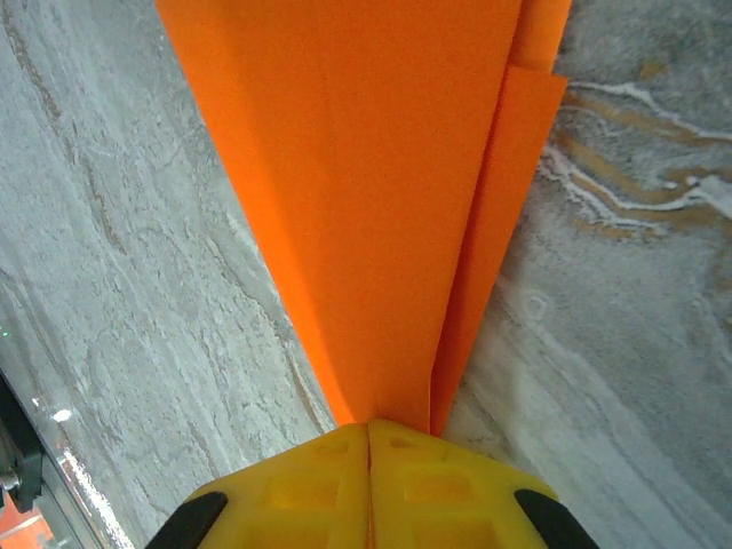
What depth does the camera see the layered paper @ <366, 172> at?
Roughly 0.075 m from the viewpoint.

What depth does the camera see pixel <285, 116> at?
Roughly 0.088 m from the viewpoint.

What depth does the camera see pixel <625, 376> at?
Roughly 0.063 m from the viewpoint.

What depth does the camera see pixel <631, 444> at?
Roughly 0.064 m from the viewpoint.

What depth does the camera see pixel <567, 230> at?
Roughly 0.064 m from the viewpoint.

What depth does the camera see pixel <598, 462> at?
Roughly 0.068 m from the viewpoint.

